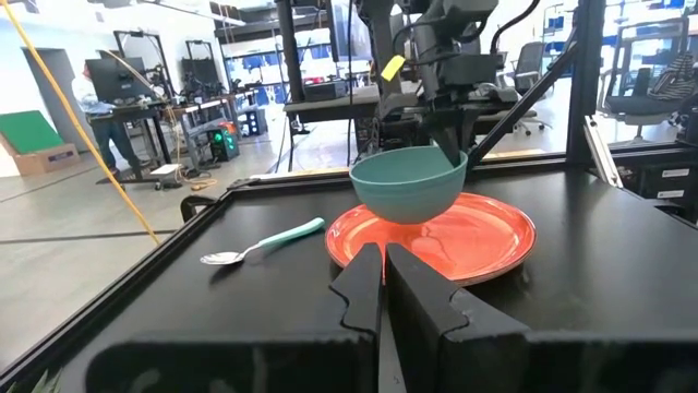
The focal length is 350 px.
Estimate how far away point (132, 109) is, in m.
4.14
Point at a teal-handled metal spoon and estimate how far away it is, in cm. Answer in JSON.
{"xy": [224, 258], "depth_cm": 50.0}
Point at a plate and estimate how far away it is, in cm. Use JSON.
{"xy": [473, 243], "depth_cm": 45.8}
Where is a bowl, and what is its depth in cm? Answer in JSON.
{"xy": [404, 195], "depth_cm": 40.5}
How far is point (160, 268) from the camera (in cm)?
51.7
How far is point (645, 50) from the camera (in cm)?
303.8
